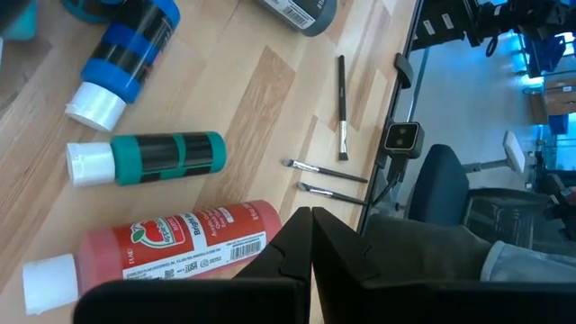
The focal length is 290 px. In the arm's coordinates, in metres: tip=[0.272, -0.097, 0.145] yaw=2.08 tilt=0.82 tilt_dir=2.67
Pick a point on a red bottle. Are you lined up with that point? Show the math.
Red bottle: pixel (184, 246)
Where the gripper would land if lowered vertically: (168, 200)
Offset right in the image ≈ -0.004 m
Offset up in the image ≈ -0.028 m
Image right, in the arm's axes = (cos(yaw), sin(yaw)) = (cos(2.08), sin(2.08)) = (-0.487, 0.873)
Image up, in the arm's axes = (-sin(yaw), cos(yaw)) = (-0.873, -0.487)
Move = offset right · image right + offset up · image up = -0.004 · (-0.487, 0.873) + (-0.028) · (-0.873, -0.487) = (0.026, 0.010) m
New position = tip + move = (0.272, -0.097) + (0.026, 0.010) = (0.298, -0.087) m
Length of the move = √(0.026² + 0.010²) = 0.028 m
Lined up (within 0.02 m)? 0.028 ≥ 0.02, so no
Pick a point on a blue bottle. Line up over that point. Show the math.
Blue bottle: pixel (137, 36)
Where the gripper would land if lowered vertically: (168, 200)
Offset right in the image ≈ -0.036 m
Offset up in the image ≈ 0.105 m
Image right, in the arm's axes = (cos(yaw), sin(yaw)) = (cos(2.08), sin(2.08)) = (-0.487, 0.873)
Image up, in the arm's axes = (-sin(yaw), cos(yaw)) = (-0.873, -0.487)
Move = offset right · image right + offset up · image up = -0.036 · (-0.487, 0.873) + 0.105 · (-0.873, -0.487) = (-0.074, -0.083) m
New position = tip + move = (0.272, -0.097) + (-0.074, -0.083) = (0.198, -0.180) m
Length of the move = √((-0.074)² + (-0.083)²) = 0.111 m
Lined up before moving (within 0.02 m)? 0.111 ≥ 0.02, so no
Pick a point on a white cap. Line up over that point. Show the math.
White cap: pixel (49, 274)
Where the gripper would land if lowered vertically: (168, 200)
Offset right in the image ≈ -0.072 m
Offset up in the image ≈ -0.037 m
Image right, in the arm's axes = (cos(yaw), sin(yaw)) = (cos(2.08), sin(2.08)) = (-0.487, 0.873)
Image up, in the arm's axes = (-sin(yaw), cos(yaw)) = (-0.873, -0.487)
Move = offset right · image right + offset up · image up = -0.072 · (-0.487, 0.873) + (-0.037) · (-0.873, -0.487) = (0.067, -0.045) m
New position = tip + move = (0.272, -0.097) + (0.067, -0.045) = (0.339, -0.142) m
Length of the move = √(0.067² + (-0.045)²) = 0.081 m
Lined up before moving (within 0.02 m)? 0.081 ≥ 0.02, so no
